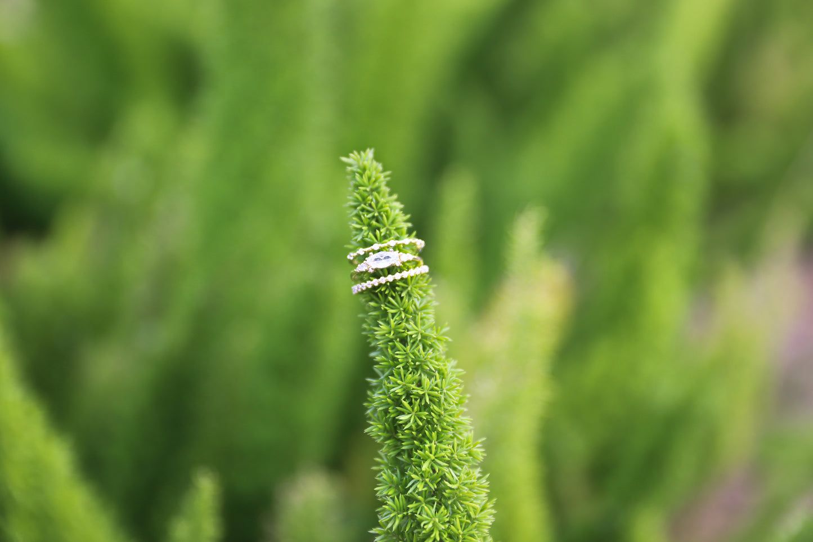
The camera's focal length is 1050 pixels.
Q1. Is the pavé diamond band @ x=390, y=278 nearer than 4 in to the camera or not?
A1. no

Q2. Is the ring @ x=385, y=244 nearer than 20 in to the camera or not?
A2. yes

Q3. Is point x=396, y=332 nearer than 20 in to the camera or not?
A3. yes

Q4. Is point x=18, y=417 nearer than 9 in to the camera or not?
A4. no

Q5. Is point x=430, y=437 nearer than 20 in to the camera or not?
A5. yes

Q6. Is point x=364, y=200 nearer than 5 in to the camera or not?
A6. no

